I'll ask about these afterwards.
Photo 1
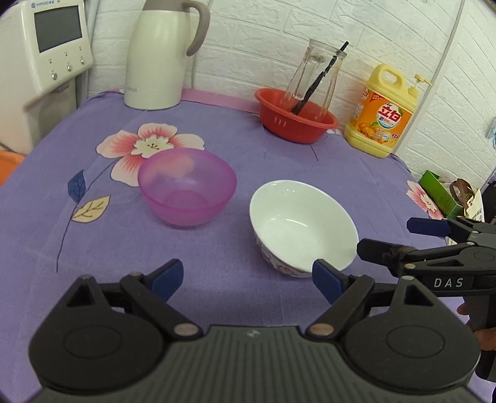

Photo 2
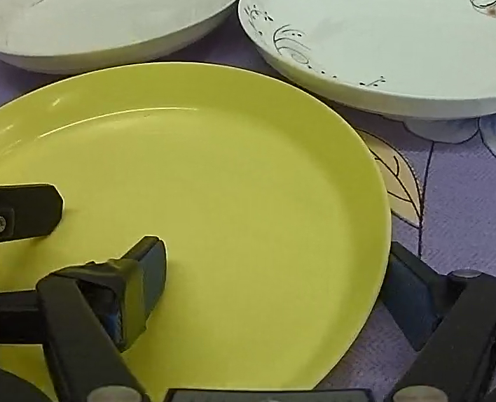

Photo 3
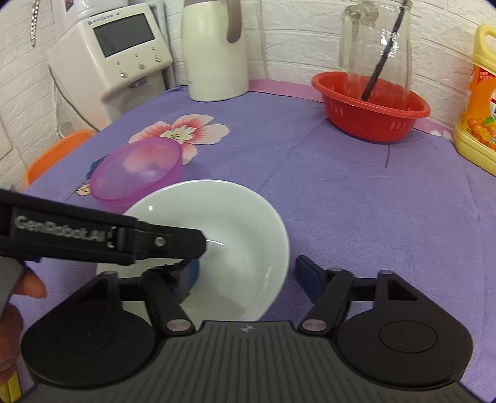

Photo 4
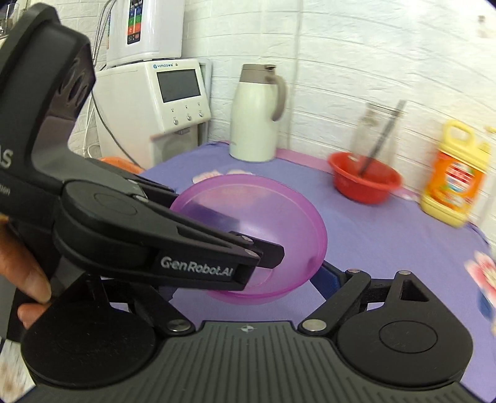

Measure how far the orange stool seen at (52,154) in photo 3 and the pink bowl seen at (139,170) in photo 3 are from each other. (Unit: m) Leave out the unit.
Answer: 0.618
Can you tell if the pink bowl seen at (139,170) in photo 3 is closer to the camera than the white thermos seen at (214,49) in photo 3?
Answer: Yes
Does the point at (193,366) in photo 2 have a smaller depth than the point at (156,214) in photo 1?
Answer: Yes
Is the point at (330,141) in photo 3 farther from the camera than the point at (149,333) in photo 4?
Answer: Yes
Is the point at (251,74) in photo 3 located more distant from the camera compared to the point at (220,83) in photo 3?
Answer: Yes
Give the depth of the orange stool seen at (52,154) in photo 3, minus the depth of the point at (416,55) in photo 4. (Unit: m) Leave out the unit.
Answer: 0.183
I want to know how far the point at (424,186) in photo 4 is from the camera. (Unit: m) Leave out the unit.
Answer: 0.496
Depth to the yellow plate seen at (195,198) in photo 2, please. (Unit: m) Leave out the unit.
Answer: 0.190
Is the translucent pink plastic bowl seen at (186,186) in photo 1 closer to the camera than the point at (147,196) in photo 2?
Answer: No
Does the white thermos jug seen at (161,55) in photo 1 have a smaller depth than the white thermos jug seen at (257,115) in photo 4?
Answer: Yes
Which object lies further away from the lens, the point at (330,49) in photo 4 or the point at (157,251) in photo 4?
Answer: point at (330,49) in photo 4
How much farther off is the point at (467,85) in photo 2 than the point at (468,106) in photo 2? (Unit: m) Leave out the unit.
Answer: 0.056
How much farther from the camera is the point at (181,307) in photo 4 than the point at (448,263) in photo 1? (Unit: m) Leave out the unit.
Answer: 0.130
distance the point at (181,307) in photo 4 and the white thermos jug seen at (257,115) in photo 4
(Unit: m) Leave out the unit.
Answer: 0.460
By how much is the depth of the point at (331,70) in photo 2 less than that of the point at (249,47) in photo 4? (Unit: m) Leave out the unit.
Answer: 0.331
